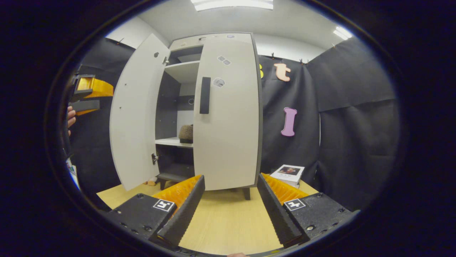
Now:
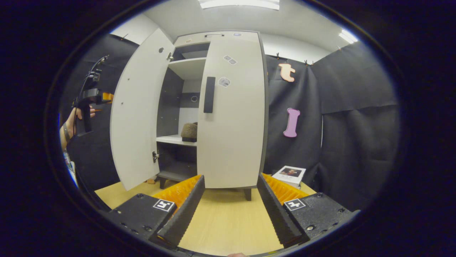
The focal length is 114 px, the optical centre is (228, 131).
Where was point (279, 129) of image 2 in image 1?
[276, 128]
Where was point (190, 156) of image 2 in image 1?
[188, 158]
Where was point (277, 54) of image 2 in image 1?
[272, 54]
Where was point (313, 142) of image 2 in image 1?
[311, 141]
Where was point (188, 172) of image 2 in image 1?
[187, 173]
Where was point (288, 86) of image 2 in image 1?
[284, 86]
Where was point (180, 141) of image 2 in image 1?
[178, 143]
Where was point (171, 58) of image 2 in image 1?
[167, 62]
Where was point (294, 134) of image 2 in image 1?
[292, 133]
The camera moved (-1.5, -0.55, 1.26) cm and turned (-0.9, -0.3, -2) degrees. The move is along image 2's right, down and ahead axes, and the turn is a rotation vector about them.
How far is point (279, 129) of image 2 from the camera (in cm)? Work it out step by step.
Same point in image 1: (276, 128)
Lens distortion: small
Without the rotation = (276, 128) rotated by (0.9, 0.3, 2) degrees = (277, 128)
Parallax in x = 277 − 279 = -2 px, too small to triangulate
Depth by eye ≈ 98.9 cm
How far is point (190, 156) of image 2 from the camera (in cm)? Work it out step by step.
Same point in image 1: (188, 158)
Lens distortion: too large to triangulate
Depth by eye ≈ 73.3 cm
